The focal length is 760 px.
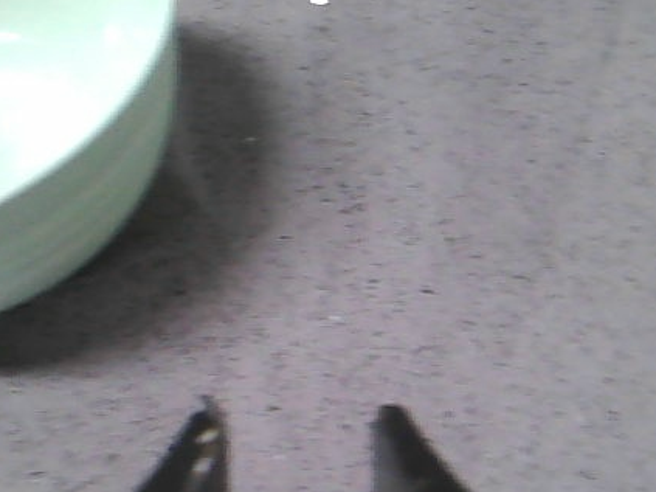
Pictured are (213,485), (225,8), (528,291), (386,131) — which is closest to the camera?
(213,485)

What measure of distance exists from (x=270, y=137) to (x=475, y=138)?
89 mm

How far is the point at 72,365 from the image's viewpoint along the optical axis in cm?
27.1

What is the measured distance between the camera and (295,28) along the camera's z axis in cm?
38.2

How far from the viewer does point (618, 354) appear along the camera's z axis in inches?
10.61

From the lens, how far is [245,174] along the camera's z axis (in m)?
0.324

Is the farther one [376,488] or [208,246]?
[208,246]

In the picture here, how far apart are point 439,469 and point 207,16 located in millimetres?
339

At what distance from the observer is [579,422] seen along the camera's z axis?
25.5cm

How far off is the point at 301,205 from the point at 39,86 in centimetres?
12.8

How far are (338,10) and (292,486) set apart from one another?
0.804 feet

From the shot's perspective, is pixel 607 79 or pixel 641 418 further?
pixel 607 79

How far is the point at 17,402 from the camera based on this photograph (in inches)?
10.36

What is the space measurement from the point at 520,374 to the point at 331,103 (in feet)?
0.499

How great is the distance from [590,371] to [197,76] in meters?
0.218

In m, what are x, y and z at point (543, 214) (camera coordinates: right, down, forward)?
(0.085, -0.012, 0.307)

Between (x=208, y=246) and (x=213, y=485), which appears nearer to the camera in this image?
(x=213, y=485)

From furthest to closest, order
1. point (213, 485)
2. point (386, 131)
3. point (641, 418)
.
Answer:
point (386, 131), point (641, 418), point (213, 485)

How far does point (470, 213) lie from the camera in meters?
0.308

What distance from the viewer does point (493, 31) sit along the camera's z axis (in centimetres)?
37.5

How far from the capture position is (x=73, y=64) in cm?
32.1

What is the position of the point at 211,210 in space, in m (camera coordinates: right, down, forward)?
(-0.048, -0.015, 0.313)

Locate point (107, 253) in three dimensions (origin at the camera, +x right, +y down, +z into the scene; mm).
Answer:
(-88, 3, 300)
